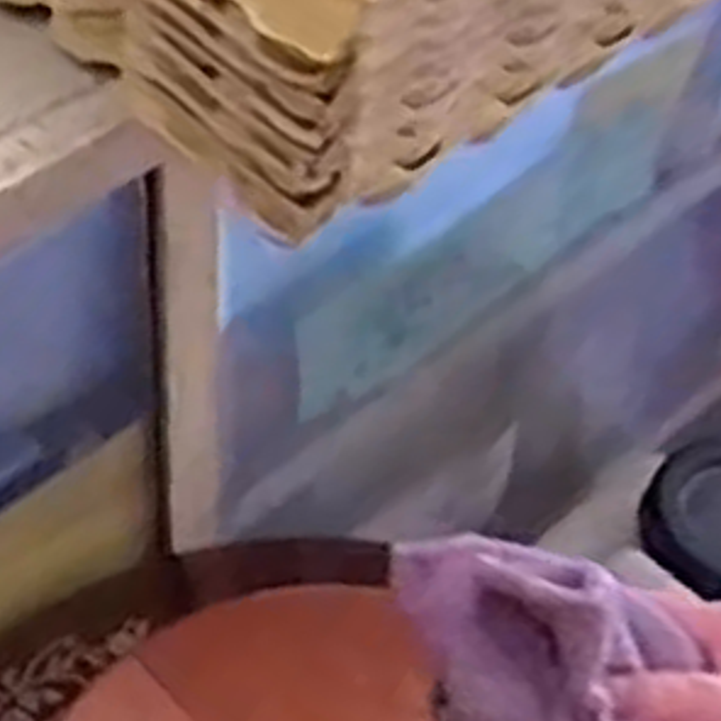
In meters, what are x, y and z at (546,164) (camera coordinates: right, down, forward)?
(0.093, -0.099, 0.819)

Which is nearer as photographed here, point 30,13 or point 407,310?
point 30,13

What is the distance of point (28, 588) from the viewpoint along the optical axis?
2.318 ft

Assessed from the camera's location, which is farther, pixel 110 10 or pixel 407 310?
pixel 407 310

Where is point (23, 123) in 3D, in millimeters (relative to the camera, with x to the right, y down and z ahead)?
(-123, -86, 572)

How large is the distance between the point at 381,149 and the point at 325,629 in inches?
7.94

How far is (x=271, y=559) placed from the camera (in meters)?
0.760

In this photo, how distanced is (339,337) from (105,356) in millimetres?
158

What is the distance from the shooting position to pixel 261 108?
19.65 inches

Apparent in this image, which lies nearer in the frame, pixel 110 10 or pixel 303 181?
pixel 303 181

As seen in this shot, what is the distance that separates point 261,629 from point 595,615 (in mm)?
220

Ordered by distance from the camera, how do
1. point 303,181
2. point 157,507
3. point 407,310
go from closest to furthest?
point 303,181
point 157,507
point 407,310

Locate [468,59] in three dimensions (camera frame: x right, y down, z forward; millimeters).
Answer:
(34, -95, 505)

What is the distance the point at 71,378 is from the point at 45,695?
130mm

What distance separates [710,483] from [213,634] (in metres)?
0.500

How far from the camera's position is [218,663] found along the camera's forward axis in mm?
607

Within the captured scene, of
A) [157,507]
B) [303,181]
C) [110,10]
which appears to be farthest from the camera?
[157,507]

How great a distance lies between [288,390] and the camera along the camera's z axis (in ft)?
2.595

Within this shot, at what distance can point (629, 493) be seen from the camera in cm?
108.8

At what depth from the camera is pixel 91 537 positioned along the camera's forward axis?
0.718m

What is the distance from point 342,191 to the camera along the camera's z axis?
504mm

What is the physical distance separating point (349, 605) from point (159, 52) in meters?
0.223

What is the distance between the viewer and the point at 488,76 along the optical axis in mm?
520
